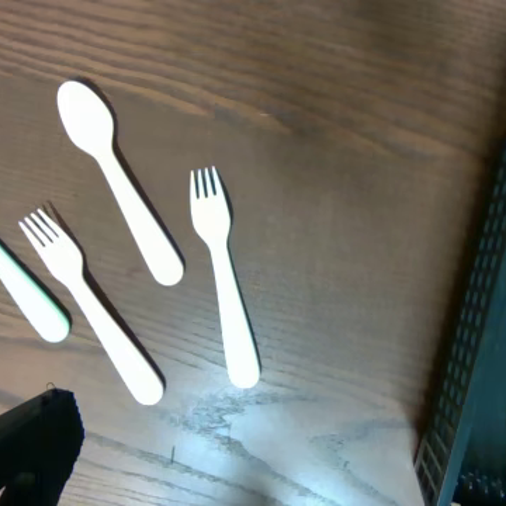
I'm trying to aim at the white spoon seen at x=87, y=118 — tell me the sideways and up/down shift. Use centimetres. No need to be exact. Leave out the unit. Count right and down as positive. [-14, -2]
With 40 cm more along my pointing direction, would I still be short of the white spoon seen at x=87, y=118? No.
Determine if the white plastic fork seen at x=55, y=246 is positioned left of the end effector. Yes.
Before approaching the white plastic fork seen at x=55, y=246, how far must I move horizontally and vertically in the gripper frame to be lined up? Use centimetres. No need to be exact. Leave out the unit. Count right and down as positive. [-17, 7]
